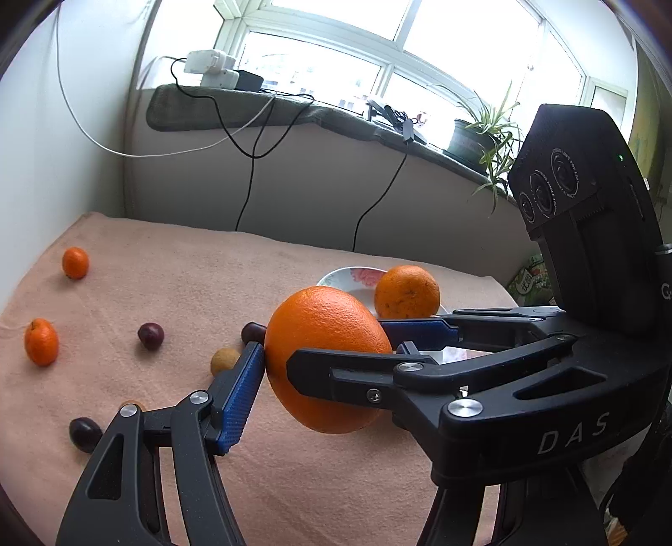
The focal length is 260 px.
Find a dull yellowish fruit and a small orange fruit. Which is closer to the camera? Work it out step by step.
Dull yellowish fruit: pixel (225, 359), depth ≈ 17.4 cm
Small orange fruit: pixel (407, 292), depth ≈ 25.4 cm
Depths: 17.4 < 25.4
Closer: dull yellowish fruit
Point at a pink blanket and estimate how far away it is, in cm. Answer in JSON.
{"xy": [299, 486], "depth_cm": 13.4}
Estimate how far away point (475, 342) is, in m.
0.12
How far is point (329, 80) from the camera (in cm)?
93.2
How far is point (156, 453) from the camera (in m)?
0.06
